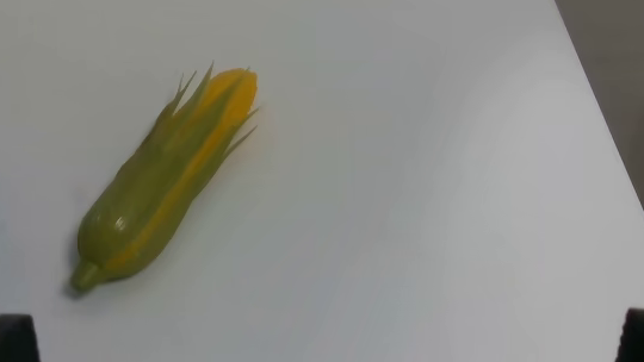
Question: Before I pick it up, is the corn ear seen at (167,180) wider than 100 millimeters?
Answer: no

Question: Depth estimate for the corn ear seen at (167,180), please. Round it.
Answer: 0.45 meters

